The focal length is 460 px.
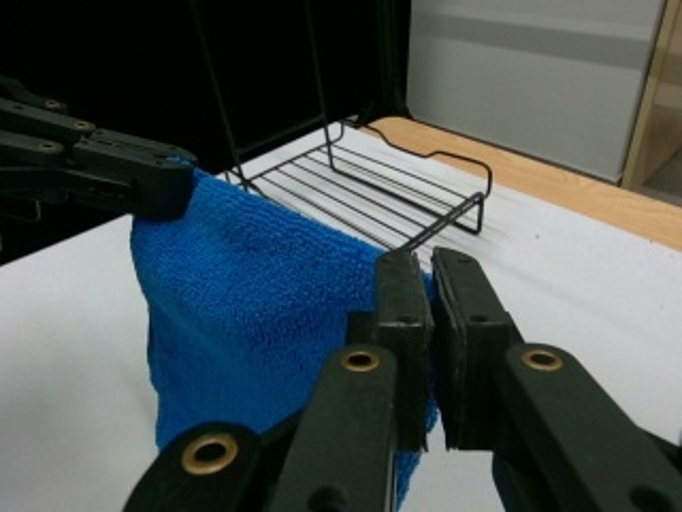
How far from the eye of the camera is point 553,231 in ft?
1.240

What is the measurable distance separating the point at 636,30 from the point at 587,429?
143.3 centimetres

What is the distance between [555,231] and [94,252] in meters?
0.415

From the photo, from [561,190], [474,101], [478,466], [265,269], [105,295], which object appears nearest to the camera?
[265,269]

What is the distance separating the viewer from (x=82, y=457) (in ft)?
0.918

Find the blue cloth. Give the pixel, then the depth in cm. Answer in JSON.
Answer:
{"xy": [239, 310], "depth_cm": 16.4}

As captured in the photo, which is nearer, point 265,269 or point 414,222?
point 265,269

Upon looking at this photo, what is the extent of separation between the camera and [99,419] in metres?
0.300

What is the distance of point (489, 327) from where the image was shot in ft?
0.230

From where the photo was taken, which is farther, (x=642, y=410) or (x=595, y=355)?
(x=595, y=355)

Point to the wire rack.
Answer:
(388, 193)

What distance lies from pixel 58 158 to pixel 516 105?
1566mm

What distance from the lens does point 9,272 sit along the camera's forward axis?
442mm

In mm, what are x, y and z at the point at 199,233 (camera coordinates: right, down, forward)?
(-53, -9, 180)

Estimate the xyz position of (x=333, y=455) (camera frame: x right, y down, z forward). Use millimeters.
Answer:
(-1, 22, 51)

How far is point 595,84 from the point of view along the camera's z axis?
4.148ft

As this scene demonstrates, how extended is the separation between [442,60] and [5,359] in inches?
63.93

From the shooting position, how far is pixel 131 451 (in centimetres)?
27.8

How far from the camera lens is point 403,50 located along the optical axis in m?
1.532
